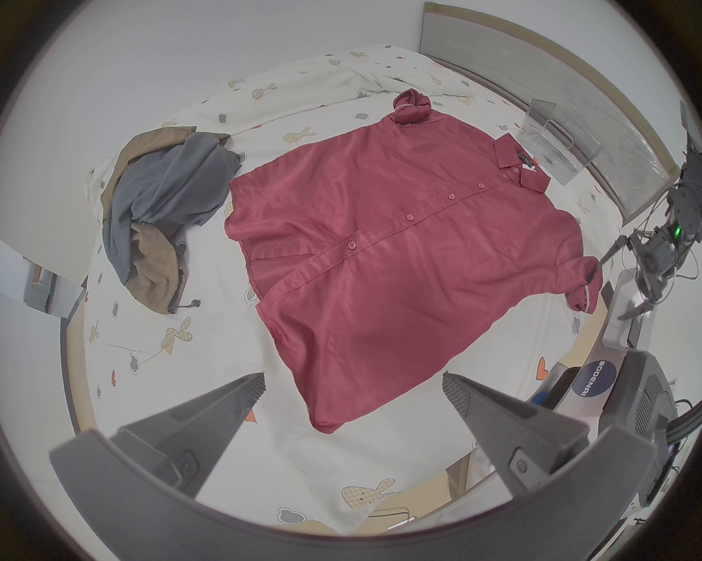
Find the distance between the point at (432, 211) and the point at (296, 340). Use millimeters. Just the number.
279

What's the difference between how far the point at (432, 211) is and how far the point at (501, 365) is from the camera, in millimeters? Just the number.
75

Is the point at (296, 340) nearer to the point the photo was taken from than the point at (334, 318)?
yes

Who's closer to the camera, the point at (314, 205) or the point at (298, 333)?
point at (298, 333)

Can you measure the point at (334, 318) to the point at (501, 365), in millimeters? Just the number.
248

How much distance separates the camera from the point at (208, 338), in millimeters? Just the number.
243

